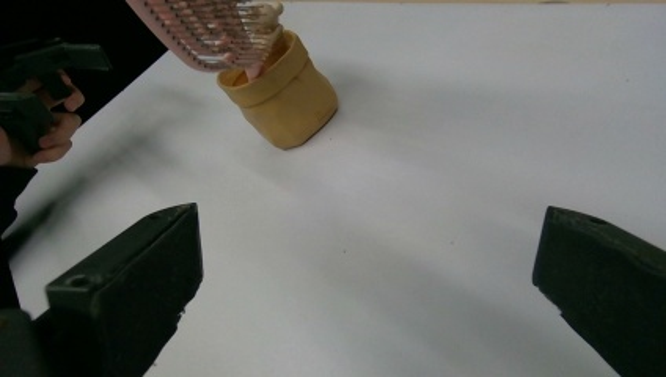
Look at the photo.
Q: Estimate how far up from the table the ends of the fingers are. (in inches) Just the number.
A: 4.3
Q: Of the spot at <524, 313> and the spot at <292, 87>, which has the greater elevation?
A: spot at <292, 87>
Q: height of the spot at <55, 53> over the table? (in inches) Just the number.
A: 5.1
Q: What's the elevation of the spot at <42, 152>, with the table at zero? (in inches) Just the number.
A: 2.6
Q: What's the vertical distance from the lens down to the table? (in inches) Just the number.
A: 7.9
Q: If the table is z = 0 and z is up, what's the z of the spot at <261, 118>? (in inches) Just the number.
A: 1.8
